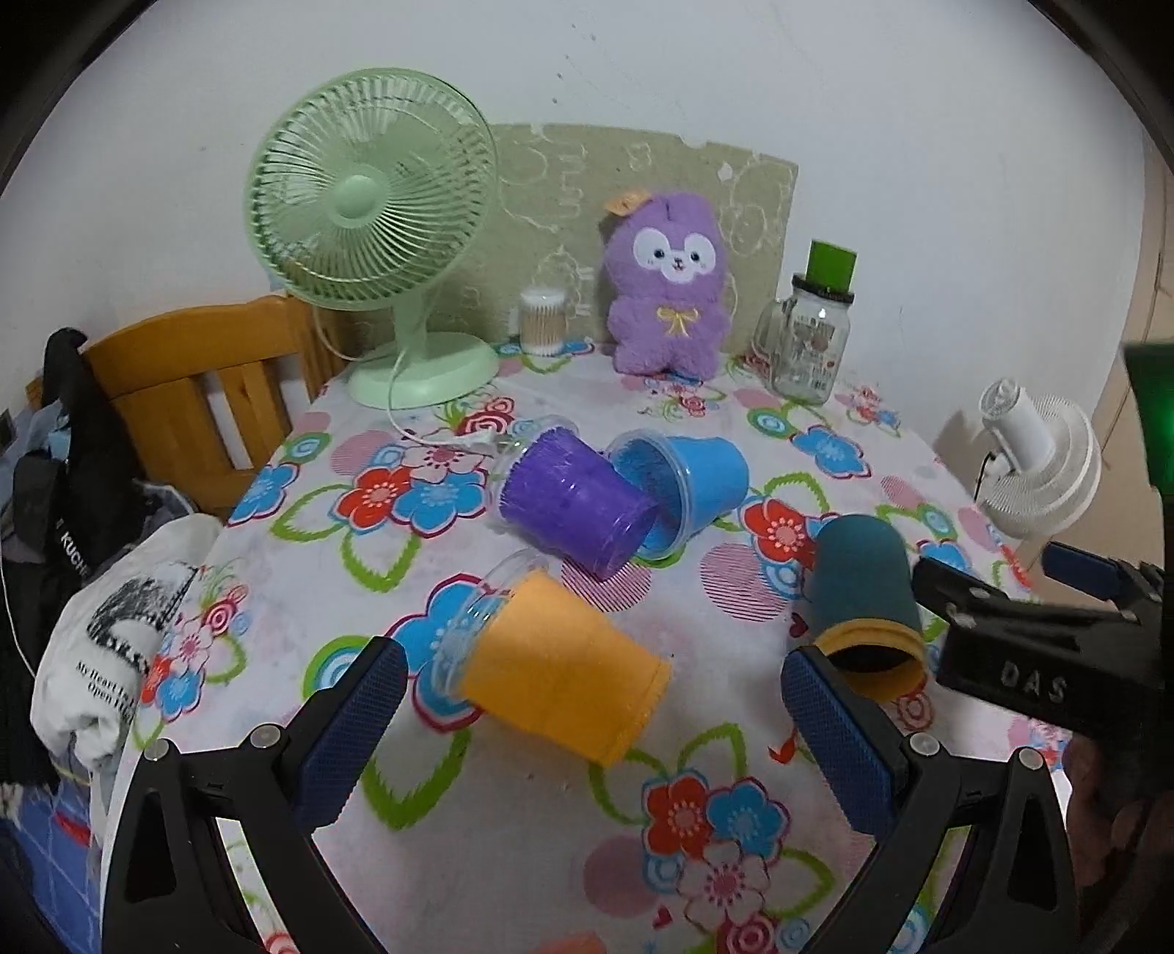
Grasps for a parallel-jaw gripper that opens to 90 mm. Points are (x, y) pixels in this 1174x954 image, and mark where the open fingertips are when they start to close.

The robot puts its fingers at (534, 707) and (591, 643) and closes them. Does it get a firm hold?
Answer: No

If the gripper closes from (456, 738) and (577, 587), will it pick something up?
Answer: Yes

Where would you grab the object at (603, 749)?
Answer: [[511, 746], [602, 606]]

